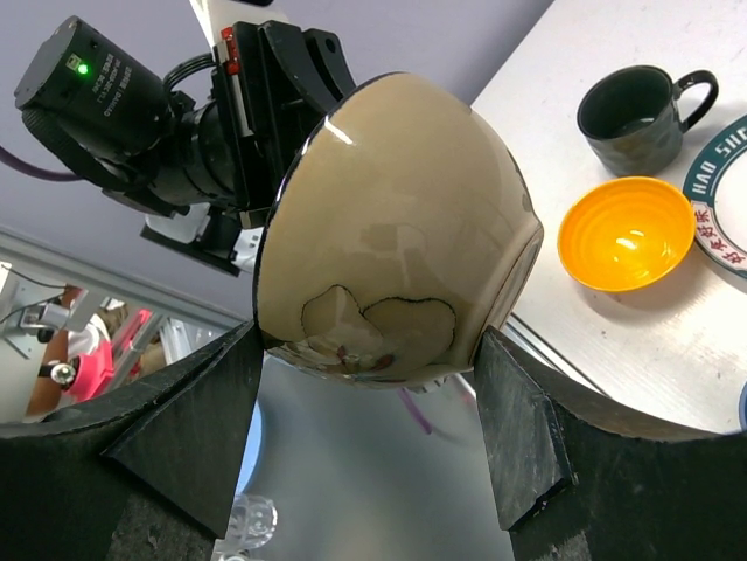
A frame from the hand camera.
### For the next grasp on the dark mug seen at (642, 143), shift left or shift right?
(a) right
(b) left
(a)

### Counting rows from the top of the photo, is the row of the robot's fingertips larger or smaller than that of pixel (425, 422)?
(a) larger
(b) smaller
(b)

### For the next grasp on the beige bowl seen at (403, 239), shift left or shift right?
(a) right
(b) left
(a)

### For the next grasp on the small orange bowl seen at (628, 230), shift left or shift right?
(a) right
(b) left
(a)

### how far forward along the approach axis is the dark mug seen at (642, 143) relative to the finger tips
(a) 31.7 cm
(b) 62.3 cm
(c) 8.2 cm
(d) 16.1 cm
(a)

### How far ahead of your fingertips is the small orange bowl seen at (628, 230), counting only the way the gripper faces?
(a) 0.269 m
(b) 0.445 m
(a)

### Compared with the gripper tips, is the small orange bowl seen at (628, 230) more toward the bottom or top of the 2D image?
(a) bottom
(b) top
(b)

